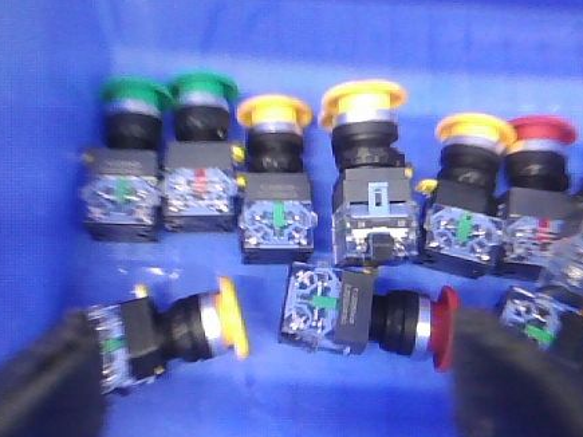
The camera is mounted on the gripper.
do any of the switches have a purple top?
no, none of the tops in view are purple.
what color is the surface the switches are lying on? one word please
blue
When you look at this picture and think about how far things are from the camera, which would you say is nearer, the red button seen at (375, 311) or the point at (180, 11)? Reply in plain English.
The red button seen at (375, 311) sits closer.
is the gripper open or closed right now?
it's open, with its blurry fingers spread apart at the two sides.
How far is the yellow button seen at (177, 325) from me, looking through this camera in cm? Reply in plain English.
I'd say 27.2 cm.
